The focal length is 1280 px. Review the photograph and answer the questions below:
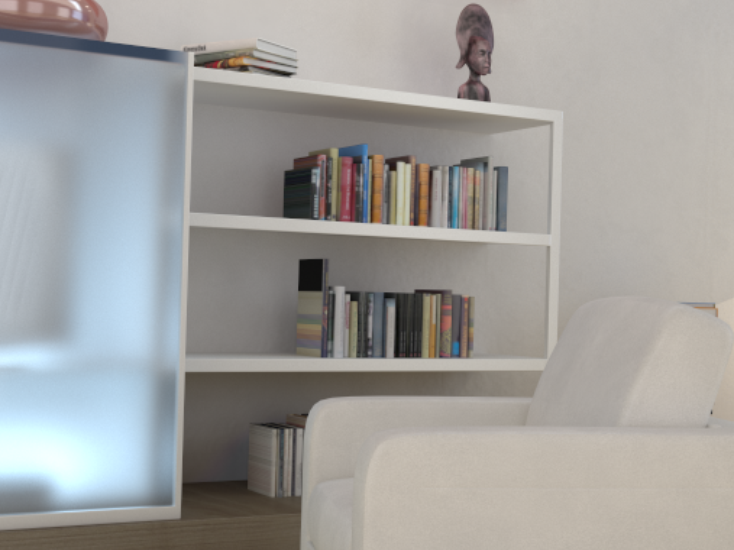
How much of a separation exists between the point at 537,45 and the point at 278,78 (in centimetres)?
153

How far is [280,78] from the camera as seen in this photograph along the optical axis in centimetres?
423

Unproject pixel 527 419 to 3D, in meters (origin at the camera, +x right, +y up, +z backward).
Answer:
(0.42, -0.38, -3.35)

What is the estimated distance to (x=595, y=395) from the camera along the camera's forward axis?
9.62 ft

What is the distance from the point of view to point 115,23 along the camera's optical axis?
4419 mm

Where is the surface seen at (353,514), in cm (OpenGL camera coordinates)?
(-3, -49, -261)

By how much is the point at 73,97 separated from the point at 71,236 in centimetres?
40

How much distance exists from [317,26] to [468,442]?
8.57ft

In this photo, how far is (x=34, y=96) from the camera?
3.59m

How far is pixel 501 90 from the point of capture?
5246 mm

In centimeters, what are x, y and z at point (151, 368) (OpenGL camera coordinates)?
(-64, -28, -376)

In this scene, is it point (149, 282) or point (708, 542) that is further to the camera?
point (149, 282)

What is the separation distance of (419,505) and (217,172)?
2.31 m

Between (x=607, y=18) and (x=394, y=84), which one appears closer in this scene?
(x=394, y=84)

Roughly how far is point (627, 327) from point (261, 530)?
58.4 inches

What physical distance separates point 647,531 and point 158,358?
1.67 metres

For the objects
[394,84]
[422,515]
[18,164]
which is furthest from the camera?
[394,84]

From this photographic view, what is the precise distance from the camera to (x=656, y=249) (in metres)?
5.67

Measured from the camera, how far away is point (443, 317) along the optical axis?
15.2 ft

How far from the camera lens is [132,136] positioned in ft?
12.3

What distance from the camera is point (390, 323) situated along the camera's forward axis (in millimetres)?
4492

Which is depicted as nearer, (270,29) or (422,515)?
(422,515)

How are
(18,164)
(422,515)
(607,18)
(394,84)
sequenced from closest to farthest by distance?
(422,515) → (18,164) → (394,84) → (607,18)
